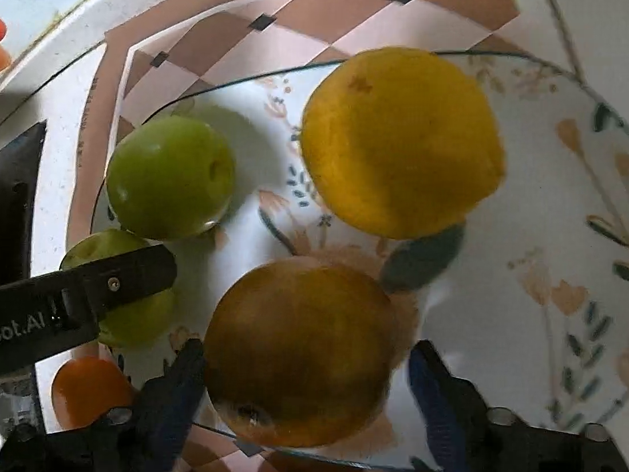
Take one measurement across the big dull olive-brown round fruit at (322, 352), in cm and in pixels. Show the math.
Actual size ≈ 5.4 cm
Edge pixels: (205, 352), (393, 352)
Size in pixels = 393 - 205 = 188 px
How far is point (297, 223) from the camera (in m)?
0.154
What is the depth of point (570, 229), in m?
0.109
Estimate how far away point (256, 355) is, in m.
0.088
